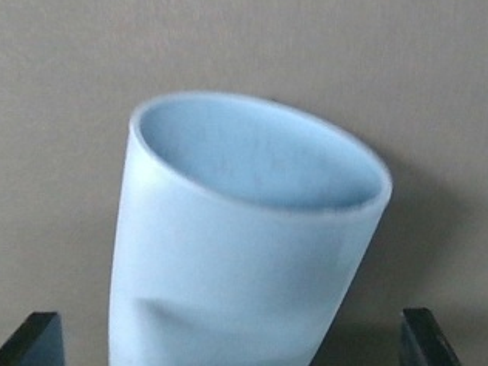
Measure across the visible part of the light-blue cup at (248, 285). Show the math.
Actual span ≈ 7.2 cm
Edges: (113, 268), (342, 298)
Span in pixels = sqrt((342 - 113)^2 + (298 - 268)^2) = 231 px
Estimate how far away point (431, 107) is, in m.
0.20
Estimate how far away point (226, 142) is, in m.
0.22
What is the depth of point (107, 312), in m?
0.27
